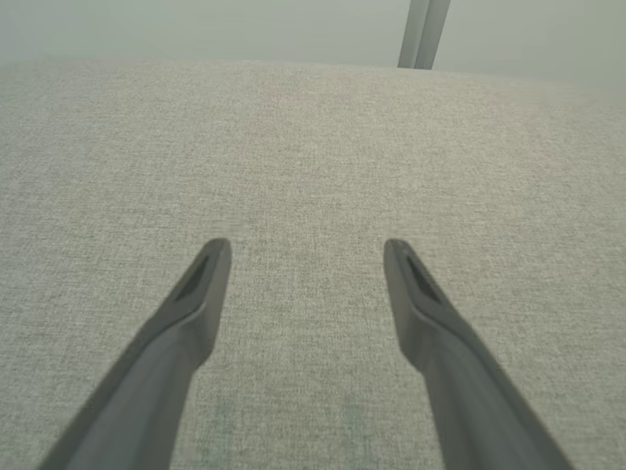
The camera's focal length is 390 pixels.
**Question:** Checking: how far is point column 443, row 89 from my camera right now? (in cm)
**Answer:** It's about 33.2 centimeters away.

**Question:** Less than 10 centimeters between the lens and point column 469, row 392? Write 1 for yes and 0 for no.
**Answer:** 1

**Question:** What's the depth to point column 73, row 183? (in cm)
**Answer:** 20.9 centimeters from the camera.

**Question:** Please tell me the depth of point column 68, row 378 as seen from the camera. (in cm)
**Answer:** Depth: 13.8 centimeters.

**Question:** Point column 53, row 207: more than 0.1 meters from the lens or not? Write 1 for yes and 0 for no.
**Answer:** 1

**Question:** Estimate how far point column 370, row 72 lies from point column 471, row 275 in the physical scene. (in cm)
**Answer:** The distance is about 23.9 centimeters.

